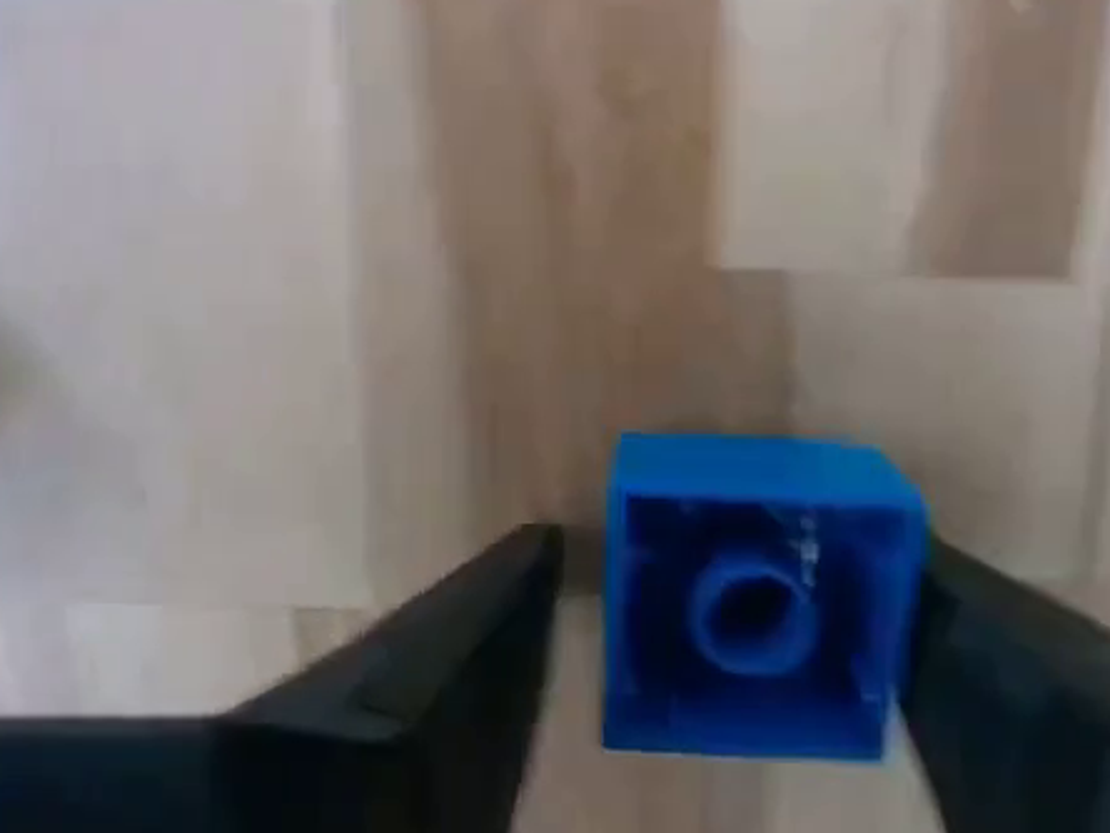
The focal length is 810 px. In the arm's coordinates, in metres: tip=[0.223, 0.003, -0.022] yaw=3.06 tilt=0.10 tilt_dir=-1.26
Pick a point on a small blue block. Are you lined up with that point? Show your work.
Small blue block: pixel (767, 527)
Where the gripper would land: (721, 562)
Gap right in the picture ~ 0.004 m
Gap up in the picture ~ 0.012 m
Picture right, in the arm's axes = (cos(yaw), sin(yaw)) = (cos(3.06), sin(3.06)) = (-0.997, 0.082)
Picture up, in the arm's axes = (-sin(yaw), cos(yaw)) = (-0.082, -0.997)
Move = gap right * picture right + gap up * picture up = 0.004 * (-0.997, 0.082) + 0.012 * (-0.082, -0.997) = (-0.005, -0.012) m
Target = tip + move = (0.223, 0.003) + (-0.005, -0.012) = (0.218, -0.009) m
Distance to move = sqrt((-0.005)**2 + (-0.012)**2) = 0.013 m
Lined up (within 0.02 m)? 0.013 < 0.02, so yes
